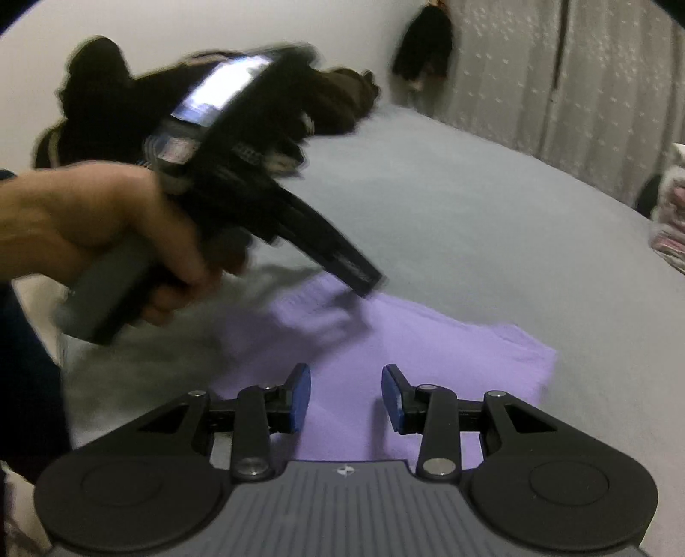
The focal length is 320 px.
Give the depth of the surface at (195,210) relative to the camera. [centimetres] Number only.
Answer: 14.1
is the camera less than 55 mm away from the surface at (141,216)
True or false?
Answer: False
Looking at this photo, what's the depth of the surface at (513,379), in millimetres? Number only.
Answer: 208
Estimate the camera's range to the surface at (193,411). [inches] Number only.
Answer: 3.1
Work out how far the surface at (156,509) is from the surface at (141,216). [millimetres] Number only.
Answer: 128
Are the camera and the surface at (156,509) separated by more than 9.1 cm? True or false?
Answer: False
